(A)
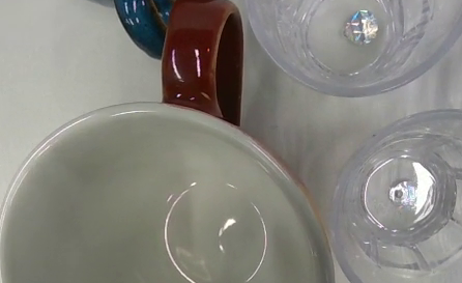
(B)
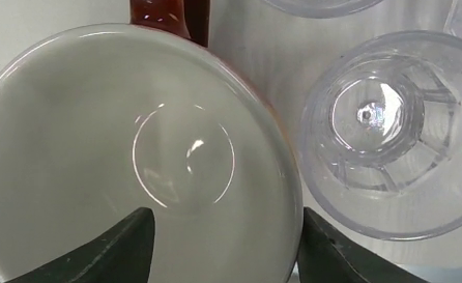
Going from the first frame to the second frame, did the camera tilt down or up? down
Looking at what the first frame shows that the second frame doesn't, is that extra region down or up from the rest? up
